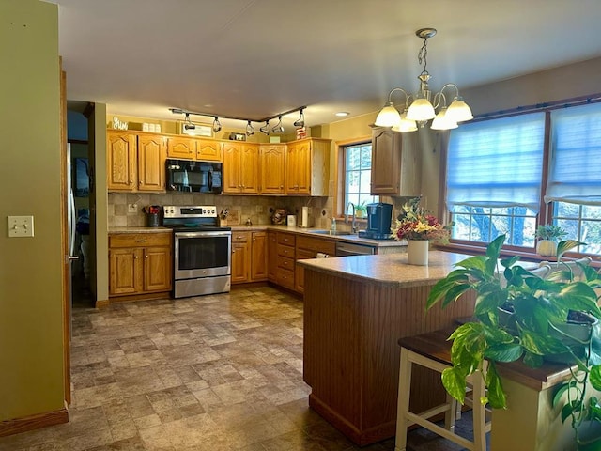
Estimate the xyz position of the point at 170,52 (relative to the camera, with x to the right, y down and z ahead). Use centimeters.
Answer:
(-99, -132, 315)

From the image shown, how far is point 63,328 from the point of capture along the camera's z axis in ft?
8.23

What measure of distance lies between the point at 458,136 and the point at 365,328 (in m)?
2.66

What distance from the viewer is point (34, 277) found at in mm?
2383

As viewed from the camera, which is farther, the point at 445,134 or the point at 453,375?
the point at 445,134

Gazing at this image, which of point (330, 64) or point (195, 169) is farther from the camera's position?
point (195, 169)

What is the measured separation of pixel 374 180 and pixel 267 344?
7.10ft

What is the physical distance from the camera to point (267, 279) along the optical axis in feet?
21.0

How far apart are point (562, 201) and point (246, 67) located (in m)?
2.80

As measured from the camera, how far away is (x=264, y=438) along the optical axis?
7.73 feet

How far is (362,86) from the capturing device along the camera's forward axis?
4.02m

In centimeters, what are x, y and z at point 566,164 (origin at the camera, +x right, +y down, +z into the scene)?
(212, -48, 328)

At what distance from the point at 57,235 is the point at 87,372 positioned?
1.35m

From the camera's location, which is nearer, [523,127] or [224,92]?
[523,127]

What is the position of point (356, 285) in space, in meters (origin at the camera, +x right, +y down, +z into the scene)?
(0.32, 0.34, 2.35)

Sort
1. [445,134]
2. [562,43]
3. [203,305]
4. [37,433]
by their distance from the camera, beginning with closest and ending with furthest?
[37,433], [562,43], [445,134], [203,305]

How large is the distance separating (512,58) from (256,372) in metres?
3.13

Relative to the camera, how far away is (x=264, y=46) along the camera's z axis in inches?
118

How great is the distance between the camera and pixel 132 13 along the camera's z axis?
8.18ft

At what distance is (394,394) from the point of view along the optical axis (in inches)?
94.3

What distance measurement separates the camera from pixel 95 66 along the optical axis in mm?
3537

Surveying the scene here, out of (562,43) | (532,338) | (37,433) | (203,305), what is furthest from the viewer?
(203,305)

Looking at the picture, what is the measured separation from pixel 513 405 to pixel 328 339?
57.7 inches
